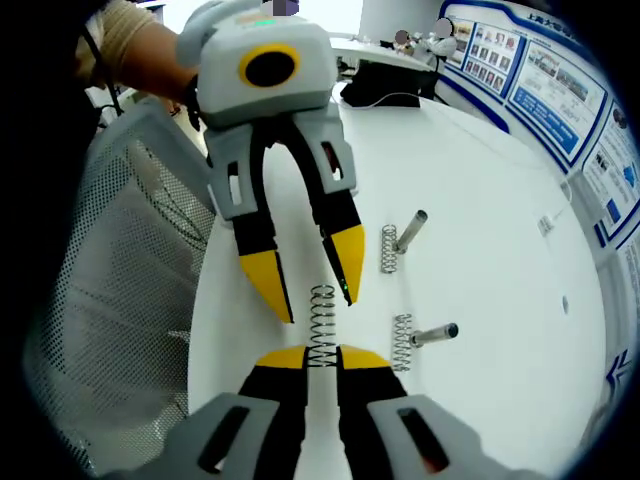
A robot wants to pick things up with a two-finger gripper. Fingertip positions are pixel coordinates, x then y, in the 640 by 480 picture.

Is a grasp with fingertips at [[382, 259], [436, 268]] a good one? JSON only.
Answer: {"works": false, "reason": "misses"}

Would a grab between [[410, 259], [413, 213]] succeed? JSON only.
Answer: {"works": true}

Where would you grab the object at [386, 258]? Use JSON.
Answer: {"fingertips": [[395, 222], [418, 249]]}

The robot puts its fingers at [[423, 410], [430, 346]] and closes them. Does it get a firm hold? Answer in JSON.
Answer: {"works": false, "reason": "finger_hits_object"}

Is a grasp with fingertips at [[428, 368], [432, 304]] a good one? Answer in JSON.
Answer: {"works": true}

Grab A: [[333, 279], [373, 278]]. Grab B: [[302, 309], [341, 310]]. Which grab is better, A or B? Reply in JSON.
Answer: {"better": "B", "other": "misses"}

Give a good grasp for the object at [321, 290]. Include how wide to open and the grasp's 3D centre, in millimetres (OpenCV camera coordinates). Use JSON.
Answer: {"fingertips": [[297, 313], [346, 312]], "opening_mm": 42, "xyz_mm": [-1, 57, 173]}

